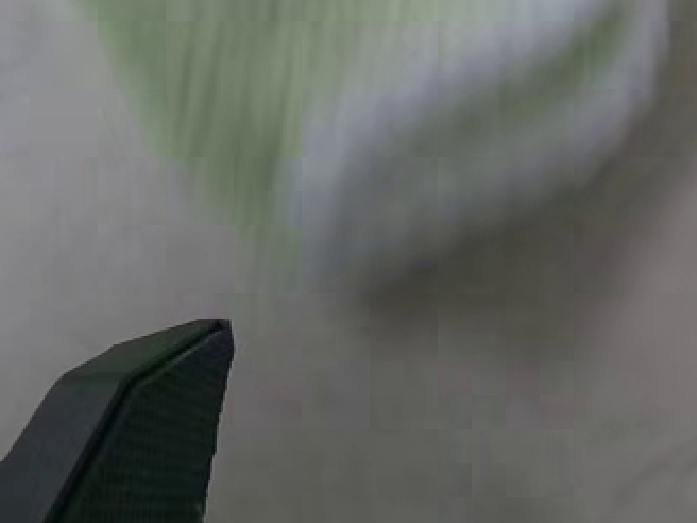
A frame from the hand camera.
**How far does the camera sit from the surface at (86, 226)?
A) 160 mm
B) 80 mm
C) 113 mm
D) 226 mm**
A)

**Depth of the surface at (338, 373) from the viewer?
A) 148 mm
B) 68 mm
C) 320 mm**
A)

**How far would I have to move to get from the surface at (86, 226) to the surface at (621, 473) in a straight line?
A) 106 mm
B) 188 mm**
A)

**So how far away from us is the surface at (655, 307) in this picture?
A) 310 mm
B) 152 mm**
B)

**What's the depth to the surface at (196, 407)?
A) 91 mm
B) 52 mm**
A)

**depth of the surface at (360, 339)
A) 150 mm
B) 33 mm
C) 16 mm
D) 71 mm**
A)

